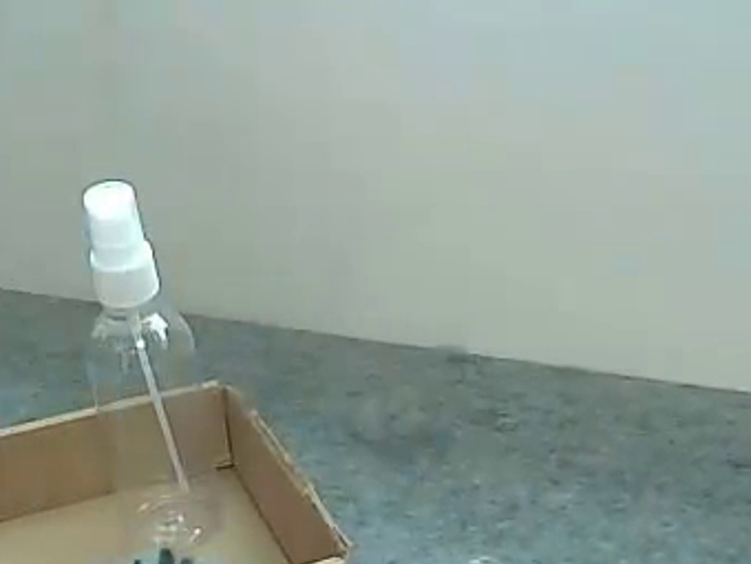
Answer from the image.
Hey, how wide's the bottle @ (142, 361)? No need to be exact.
~4 centimetres.
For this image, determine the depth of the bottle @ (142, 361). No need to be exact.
~36 centimetres.
